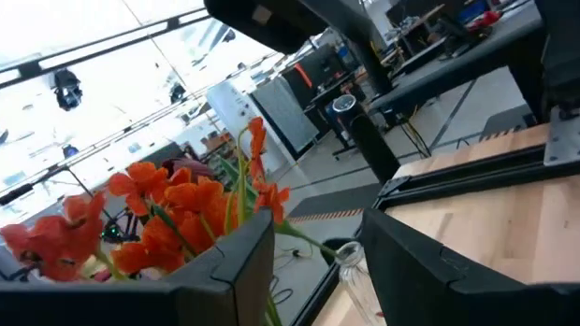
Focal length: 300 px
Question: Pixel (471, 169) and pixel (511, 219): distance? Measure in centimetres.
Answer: 14.5 centimetres.

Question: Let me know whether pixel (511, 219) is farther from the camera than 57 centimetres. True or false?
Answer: False.

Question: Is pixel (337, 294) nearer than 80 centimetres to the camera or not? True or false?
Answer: True.

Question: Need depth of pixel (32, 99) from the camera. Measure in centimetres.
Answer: 345.1 centimetres.

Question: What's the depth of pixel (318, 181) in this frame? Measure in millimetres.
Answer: 4158 millimetres.

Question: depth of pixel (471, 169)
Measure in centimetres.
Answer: 52.2 centimetres.

